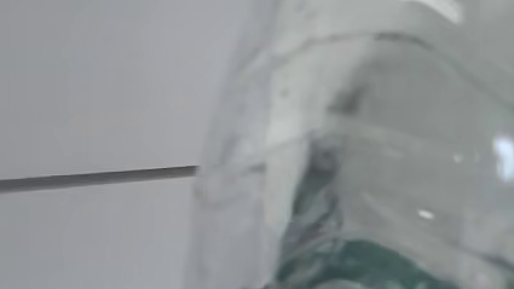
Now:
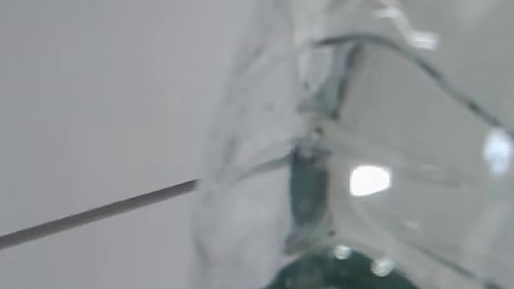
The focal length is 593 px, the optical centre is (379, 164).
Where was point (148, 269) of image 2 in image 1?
[64, 252]
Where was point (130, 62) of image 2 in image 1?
[97, 38]
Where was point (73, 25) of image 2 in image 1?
out of view
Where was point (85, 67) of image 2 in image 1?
[50, 32]
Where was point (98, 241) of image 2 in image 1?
[19, 212]
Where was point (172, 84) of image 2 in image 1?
[135, 69]
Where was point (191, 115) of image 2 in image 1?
[148, 105]
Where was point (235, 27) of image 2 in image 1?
[211, 29]
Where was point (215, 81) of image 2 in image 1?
[180, 77]
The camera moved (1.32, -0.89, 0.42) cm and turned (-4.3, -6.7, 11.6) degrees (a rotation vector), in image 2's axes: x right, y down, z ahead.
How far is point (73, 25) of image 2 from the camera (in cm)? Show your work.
In image 1: out of view, so can't triangulate
Estimated depth ≈ 35.7 cm
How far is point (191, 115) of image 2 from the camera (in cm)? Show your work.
In image 1: (148, 105)
Lens distortion: small
With the camera's turn undone = (148, 105) rotated by (4.3, 6.7, -11.6) degrees = (212, 103)
Parallax in x = 212 - 191 = 21 px
Pixels from centre = 212 - 379 = -167 px
Depth = (focal length × move right - pixels from centre × move ahead) / parallax = (593 × 1.32 - (-167) × 0.42) / 21 = (782.76 - (-70.14)) / 21 = 852.9 / 21 = 40.6 cm
